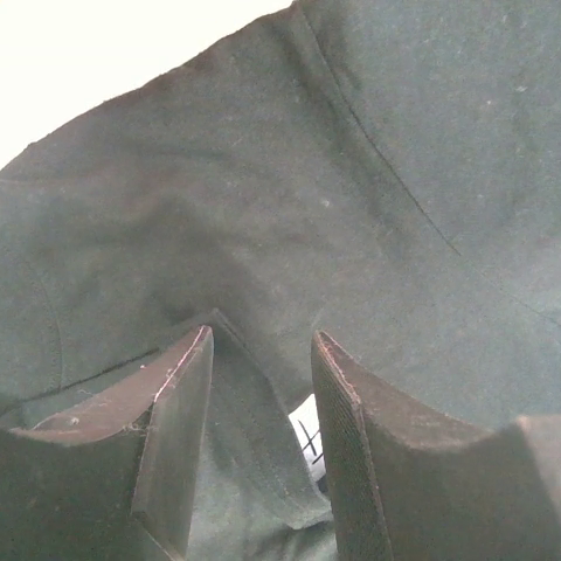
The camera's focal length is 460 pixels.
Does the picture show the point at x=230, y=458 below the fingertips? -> yes
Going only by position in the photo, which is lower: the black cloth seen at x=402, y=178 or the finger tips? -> the finger tips
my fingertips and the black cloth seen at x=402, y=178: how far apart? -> 9.8cm
